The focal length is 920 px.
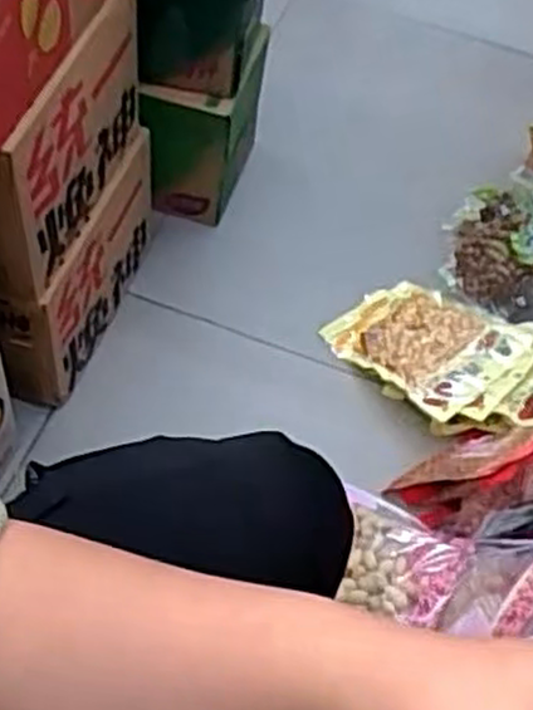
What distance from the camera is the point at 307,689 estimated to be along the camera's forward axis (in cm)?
30.8

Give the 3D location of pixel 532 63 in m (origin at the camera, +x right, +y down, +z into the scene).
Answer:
(0.464, -0.512, 1.685)

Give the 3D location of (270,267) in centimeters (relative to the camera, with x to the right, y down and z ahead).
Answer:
(0.5, -12.5, 131.8)

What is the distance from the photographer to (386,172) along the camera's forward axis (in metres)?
1.69

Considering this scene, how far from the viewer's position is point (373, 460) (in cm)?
119.8

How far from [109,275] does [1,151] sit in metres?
0.35

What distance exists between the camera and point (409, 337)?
1.24 m

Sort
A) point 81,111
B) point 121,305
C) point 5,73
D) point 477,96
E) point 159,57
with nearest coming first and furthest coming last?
1. point 5,73
2. point 81,111
3. point 159,57
4. point 121,305
5. point 477,96

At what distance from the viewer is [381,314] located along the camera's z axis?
126.9cm

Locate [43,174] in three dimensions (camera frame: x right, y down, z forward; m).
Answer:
(-0.214, -0.173, 0.866)

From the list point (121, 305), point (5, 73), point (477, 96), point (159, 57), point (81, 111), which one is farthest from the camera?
point (477, 96)

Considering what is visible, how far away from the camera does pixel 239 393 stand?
1.25 metres

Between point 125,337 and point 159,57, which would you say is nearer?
point 159,57

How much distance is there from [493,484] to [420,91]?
36.29 inches

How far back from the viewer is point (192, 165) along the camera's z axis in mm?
1250

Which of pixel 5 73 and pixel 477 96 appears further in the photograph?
pixel 477 96

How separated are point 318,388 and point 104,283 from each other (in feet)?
1.05

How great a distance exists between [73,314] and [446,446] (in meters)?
0.49

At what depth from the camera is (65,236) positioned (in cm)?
98.7

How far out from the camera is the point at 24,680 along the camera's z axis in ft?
1.17

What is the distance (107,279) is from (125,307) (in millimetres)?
127

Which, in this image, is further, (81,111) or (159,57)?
(159,57)

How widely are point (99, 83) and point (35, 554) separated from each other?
683 mm
